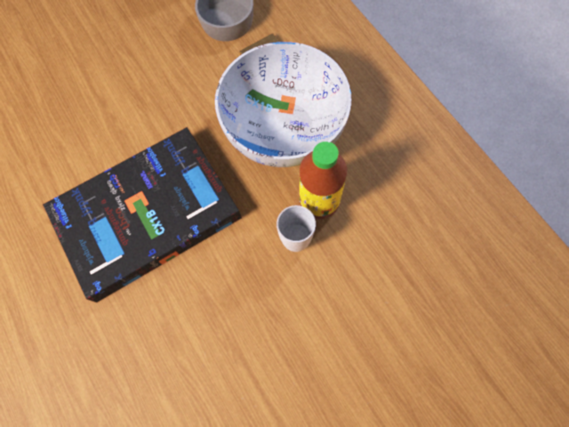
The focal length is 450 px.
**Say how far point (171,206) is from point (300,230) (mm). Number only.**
188

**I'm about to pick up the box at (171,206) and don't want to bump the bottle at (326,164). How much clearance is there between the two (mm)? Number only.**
89

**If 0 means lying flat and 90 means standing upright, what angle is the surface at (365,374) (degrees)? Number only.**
0

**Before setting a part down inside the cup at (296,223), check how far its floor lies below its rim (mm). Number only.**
64

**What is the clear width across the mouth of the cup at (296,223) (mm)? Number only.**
48

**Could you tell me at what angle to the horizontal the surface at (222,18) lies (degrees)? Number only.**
0

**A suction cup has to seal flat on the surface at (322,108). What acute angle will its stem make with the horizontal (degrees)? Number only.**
50

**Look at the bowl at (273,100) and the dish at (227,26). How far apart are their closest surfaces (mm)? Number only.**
98

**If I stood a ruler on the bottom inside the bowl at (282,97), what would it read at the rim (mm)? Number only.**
80

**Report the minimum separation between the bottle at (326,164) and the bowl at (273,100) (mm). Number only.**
7

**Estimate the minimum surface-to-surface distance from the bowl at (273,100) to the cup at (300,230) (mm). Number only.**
61

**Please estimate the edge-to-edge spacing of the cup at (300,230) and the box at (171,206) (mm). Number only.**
62

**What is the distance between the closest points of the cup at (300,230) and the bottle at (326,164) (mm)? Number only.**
13

